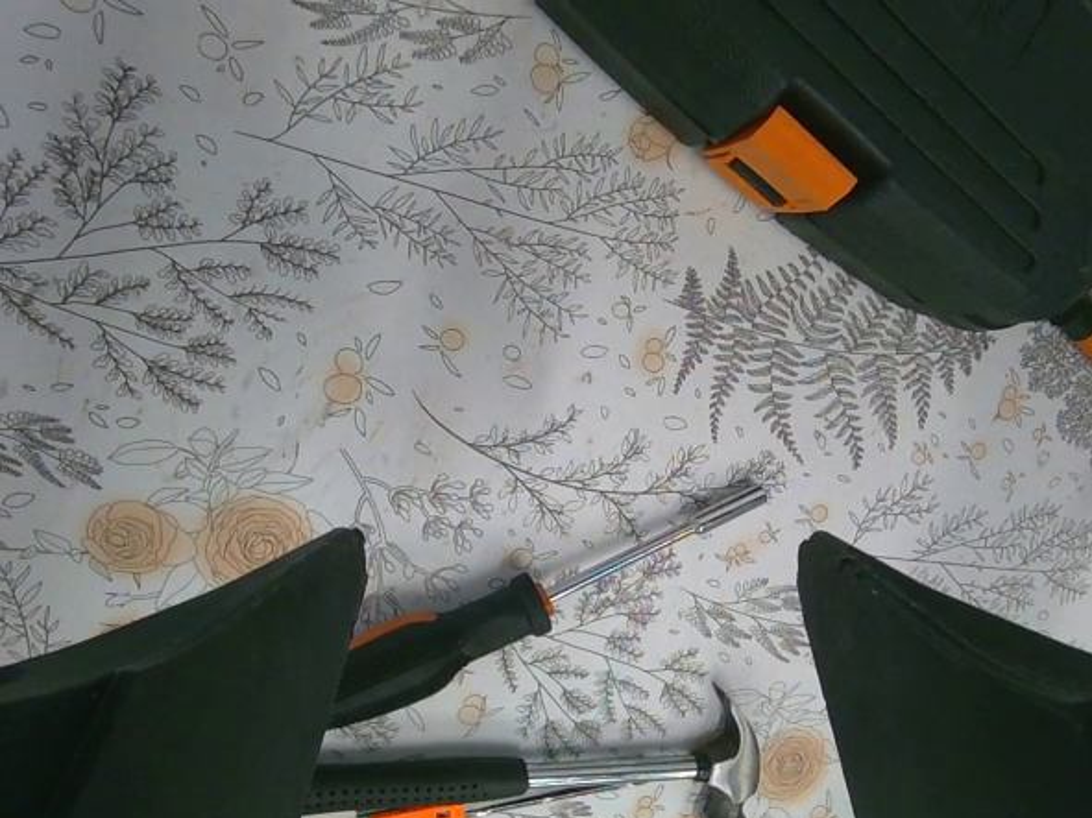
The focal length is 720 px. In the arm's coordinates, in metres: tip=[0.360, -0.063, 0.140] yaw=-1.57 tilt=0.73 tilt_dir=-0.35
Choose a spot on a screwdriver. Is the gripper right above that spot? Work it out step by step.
Screwdriver: at (536, 610)
Going straight down, the gripper lands at: (482, 436)
Error right in the picture ≈ 0.015 m
Error up in the picture ≈ -0.062 m
Picture right, in the arm's axes = (cos(yaw), sin(yaw)) = (cos(-1.57), sin(-1.57)) = (0.001, -1.000)
Picture up, in the arm's axes = (-sin(yaw), cos(yaw)) = (1.000, 0.001)
Move = error right × picture right + error up × picture up = 0.015 × (0.001, -1.000) + (-0.062) × (1.000, 0.001) = (-0.062, -0.015) m
Goal = tip + move = (0.360, -0.063) + (-0.062, -0.015) = (0.298, -0.078) m
Distance to move = √((-0.062)² + (-0.015)²) = 0.064 m
Lined up (within 0.02 m)? 0.064 ≥ 0.02, so no
